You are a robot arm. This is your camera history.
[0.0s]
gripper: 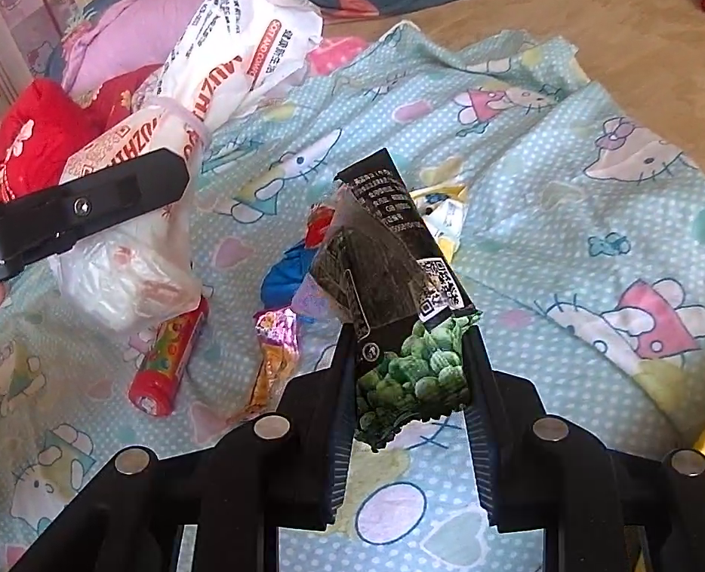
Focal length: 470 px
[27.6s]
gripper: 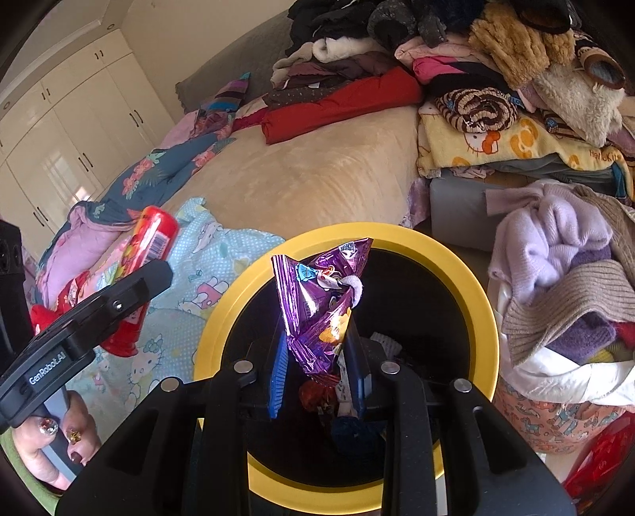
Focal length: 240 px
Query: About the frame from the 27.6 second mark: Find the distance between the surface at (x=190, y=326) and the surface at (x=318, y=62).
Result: 84.7 cm
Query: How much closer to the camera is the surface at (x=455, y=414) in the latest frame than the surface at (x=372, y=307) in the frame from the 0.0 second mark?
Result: 5.4 cm
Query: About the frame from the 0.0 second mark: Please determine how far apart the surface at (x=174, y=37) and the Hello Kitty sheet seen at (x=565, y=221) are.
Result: 114.9 cm
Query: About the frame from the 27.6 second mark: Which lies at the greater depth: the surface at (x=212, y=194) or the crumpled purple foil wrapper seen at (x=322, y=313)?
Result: The surface at (x=212, y=194)
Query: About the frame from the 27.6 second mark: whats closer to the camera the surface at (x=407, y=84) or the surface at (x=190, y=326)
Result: The surface at (x=190, y=326)
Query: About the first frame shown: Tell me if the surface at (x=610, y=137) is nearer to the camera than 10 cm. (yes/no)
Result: No
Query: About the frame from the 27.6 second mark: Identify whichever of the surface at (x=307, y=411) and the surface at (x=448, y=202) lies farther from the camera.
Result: The surface at (x=448, y=202)
